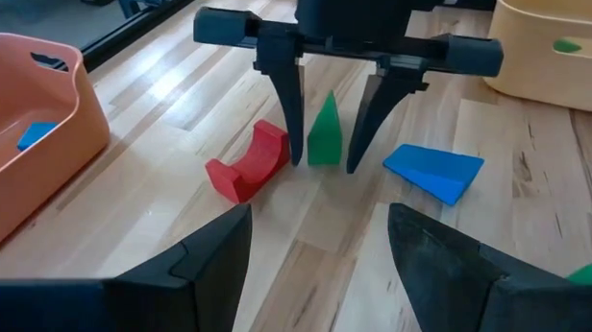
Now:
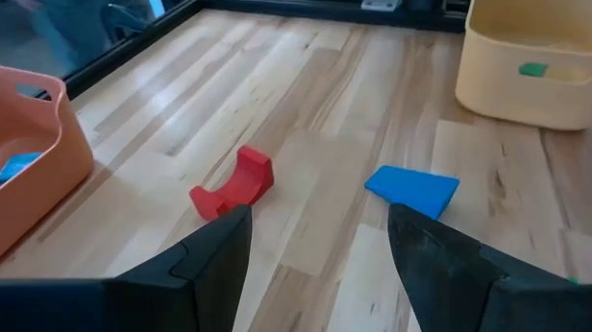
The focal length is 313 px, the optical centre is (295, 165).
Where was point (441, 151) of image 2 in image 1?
[464, 130]
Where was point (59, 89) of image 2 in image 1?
[75, 59]
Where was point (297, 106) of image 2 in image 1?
[314, 82]
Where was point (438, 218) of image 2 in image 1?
[459, 199]
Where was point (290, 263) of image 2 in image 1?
[306, 239]
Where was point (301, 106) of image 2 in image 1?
[318, 82]
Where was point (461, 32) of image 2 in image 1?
[490, 8]
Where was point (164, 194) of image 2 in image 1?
[180, 167]
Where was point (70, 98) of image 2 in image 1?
[88, 70]
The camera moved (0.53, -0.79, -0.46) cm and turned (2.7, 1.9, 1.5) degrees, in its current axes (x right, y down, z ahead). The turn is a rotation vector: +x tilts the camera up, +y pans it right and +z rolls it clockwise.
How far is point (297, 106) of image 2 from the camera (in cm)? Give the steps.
In image 1: (314, 82)
Lens distortion: small
With the camera's turn undone = (314, 82) rotated by (-2.7, -1.9, -1.5) degrees = (301, 97)
Disparity in y = 97 - 106 = -9 px, too small to triangulate
Depth by eye ≈ 33.4 cm
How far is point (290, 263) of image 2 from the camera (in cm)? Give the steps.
In image 1: (306, 239)
Lens distortion: small
With the camera's turn undone = (306, 239) rotated by (-2.7, -1.9, -1.5) degrees = (298, 255)
Disparity in x = 298 - 290 = 8 px, too small to triangulate
Depth by eye ≈ 21.1 cm
